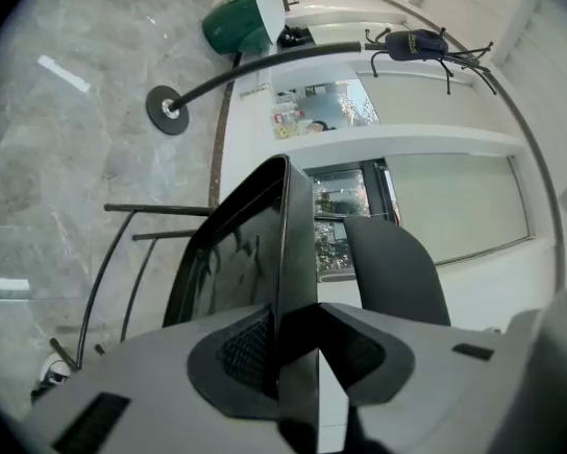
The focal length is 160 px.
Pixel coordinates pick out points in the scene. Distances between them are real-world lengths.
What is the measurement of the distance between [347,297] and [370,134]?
88.1 centimetres

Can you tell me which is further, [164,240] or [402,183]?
[402,183]

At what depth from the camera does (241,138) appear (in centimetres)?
98.5

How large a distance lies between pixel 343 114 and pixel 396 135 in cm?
76.9

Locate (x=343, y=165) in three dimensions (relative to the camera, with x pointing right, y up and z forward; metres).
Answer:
(0.427, 0.447, 1.037)

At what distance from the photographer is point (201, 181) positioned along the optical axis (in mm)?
939

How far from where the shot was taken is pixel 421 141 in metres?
0.673

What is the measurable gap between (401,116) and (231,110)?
1.301m

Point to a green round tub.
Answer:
(230,28)

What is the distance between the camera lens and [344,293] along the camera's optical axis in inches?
26.56

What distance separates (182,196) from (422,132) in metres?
1.426

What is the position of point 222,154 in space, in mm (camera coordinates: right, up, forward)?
(-428, 493, 1007)

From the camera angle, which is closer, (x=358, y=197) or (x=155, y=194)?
(x=155, y=194)

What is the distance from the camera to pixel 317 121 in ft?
4.145

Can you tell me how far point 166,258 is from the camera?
2.180 feet

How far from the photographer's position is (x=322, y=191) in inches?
45.18

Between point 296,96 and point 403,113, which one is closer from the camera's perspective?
point 403,113

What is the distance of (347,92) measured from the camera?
4.050 feet
